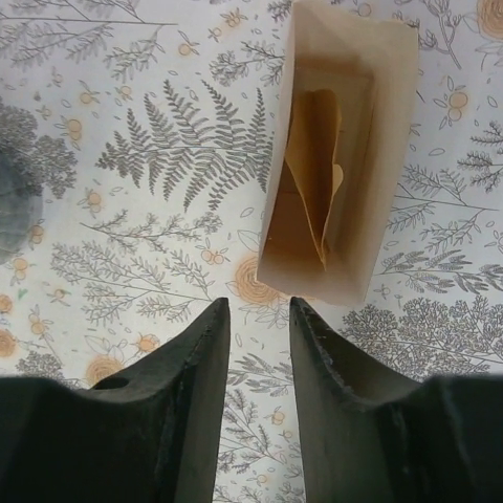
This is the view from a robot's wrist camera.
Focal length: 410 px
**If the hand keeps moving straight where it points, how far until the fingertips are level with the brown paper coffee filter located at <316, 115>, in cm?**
17.6 centimeters.

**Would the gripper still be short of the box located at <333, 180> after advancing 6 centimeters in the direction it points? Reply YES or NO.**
YES.

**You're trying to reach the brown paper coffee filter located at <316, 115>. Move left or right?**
Right.

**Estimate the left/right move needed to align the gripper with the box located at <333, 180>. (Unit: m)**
Right by 0.040 meters.

